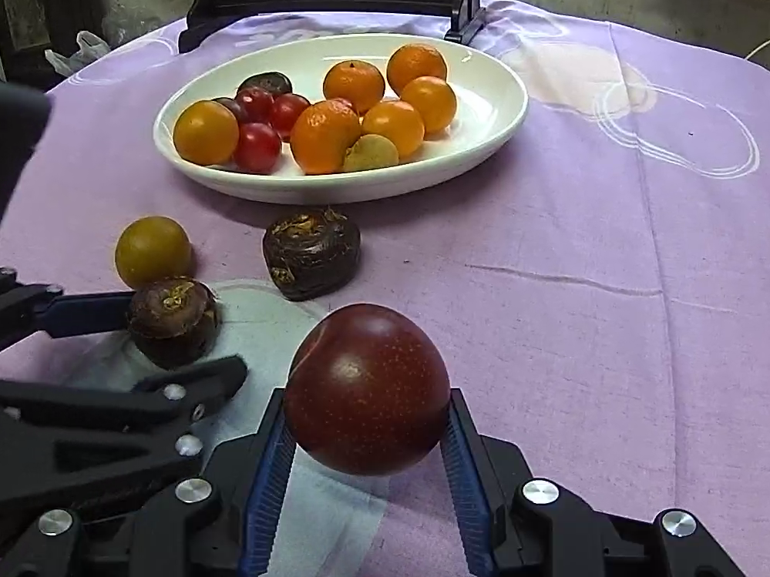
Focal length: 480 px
in the image, relative to the purple cloth at pixel [675, 297], is the dark red plum left or right?
=> left
With the gripper camera view in mind, would the dark red plum be wider than 20 mm? Return a boolean.
=> true
As seen in the frame, should the purple cloth at pixel [675, 297] be carried up or down to reach the dark red plum?
=> down
If the purple cloth at pixel [675, 297] is the reference, is the dark red plum farther from the camera or closer?
=> closer
